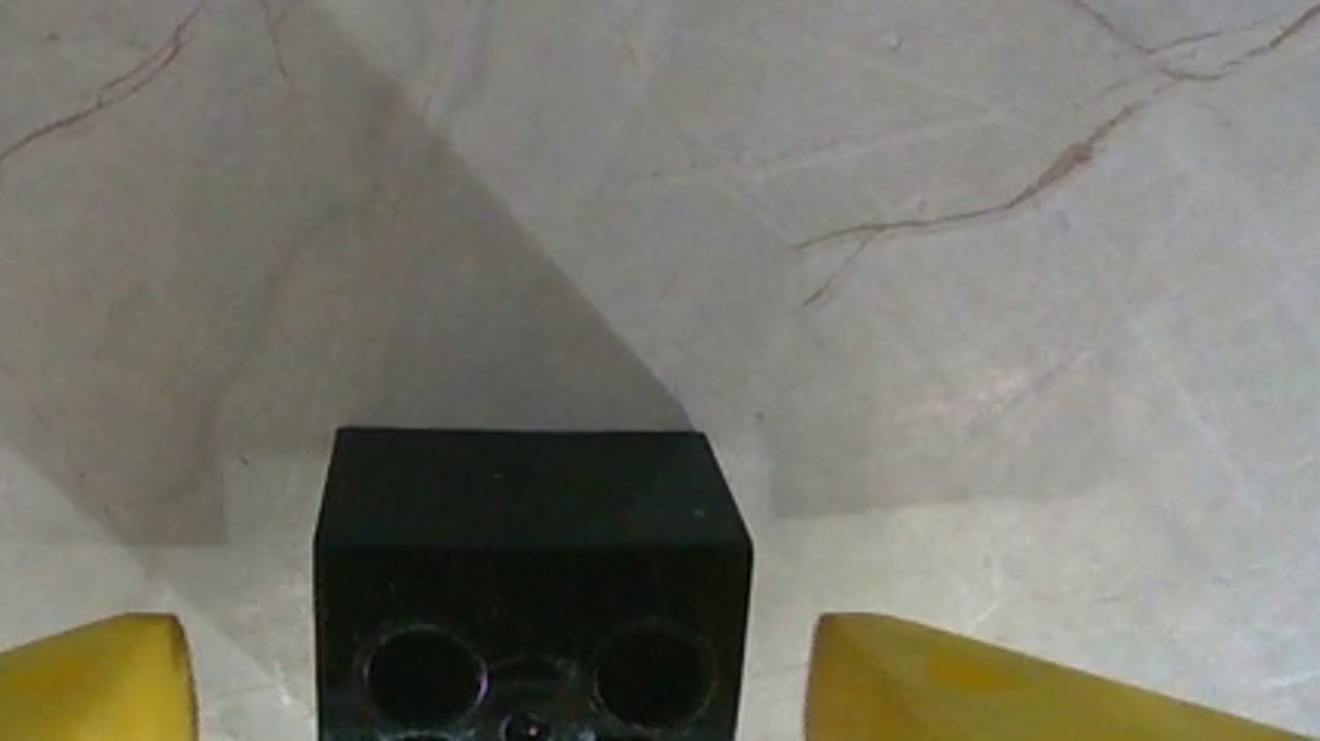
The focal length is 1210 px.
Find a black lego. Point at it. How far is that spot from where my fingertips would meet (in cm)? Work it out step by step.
Where the fingertips would meet: pixel (498, 679), depth ≈ 9.3 cm
Black lego: pixel (534, 543), depth ≈ 8.4 cm
Ahead = object depth − fingertip depth = 8.4 − 9.3 = -0.9 cm
Right of the fingertips ≈ 0.2 cm
Down from the fingertips ≈ -1.3 cm
Straight-line distance = √(ahead² + right² + down²) = √((-0.9)² + 0.2² + (-1.3)²) = 1.6 cm
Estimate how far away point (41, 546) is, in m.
0.10
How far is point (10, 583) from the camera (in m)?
0.11
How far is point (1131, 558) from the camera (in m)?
0.11
